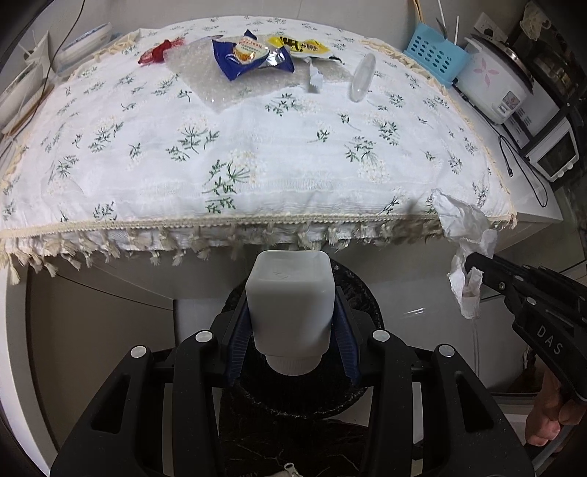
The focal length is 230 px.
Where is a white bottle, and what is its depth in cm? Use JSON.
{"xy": [290, 287], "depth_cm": 9.4}
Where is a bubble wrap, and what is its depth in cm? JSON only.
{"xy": [192, 62], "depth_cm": 21.6}
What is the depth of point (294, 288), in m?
0.094
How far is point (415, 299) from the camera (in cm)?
108.1
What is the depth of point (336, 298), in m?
0.106
